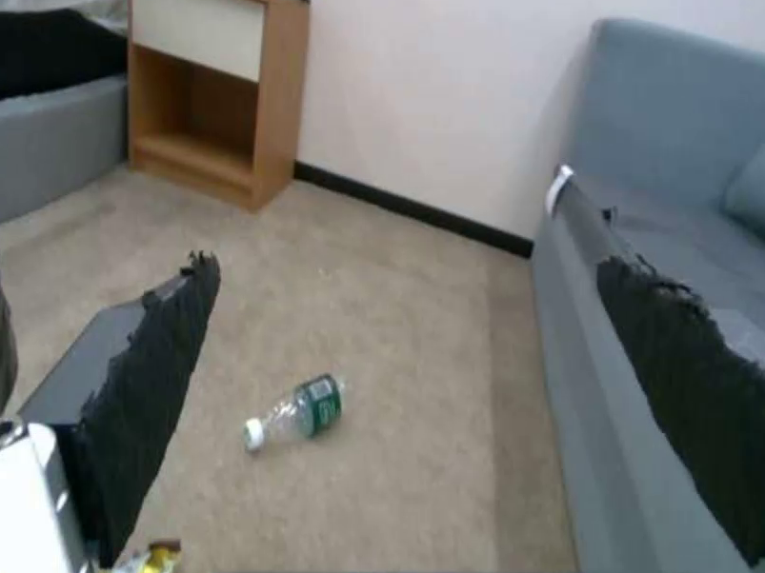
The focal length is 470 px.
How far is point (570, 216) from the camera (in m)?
0.993
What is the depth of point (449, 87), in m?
1.429
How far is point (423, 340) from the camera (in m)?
1.021
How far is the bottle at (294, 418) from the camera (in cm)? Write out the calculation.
Actual size ≈ 15.9 cm
Edges: (246, 447), (342, 390)
Size in the image = √((342 - 246)² + (447 - 390)²) = 112 px
Depth = focal length × actual size / size in the image = 470 × 15.9 / 112 = 66.7 cm
